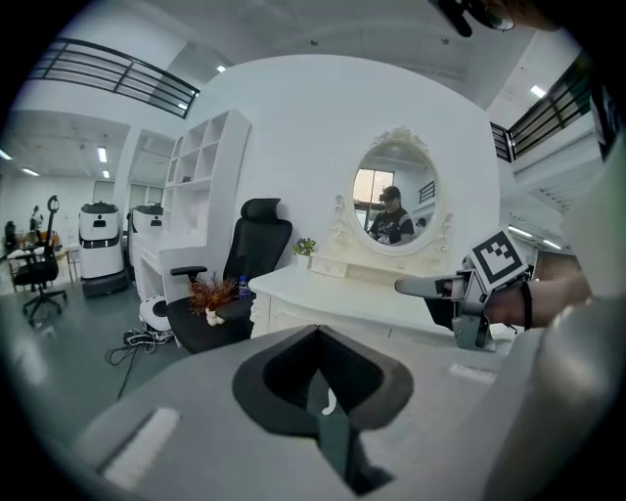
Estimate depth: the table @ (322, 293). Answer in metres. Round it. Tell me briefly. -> The depth of the table @ (322, 293) is 0.50 metres.
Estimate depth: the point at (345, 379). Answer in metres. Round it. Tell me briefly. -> The depth of the point at (345, 379) is 0.07 metres.
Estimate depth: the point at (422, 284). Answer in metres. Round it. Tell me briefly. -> The depth of the point at (422, 284) is 0.19 metres.
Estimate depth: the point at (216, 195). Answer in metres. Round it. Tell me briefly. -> The depth of the point at (216, 195) is 0.95 metres.
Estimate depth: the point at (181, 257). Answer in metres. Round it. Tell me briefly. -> The depth of the point at (181, 257) is 0.77 metres.
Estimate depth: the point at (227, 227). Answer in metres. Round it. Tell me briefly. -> The depth of the point at (227, 227) is 1.10 metres.
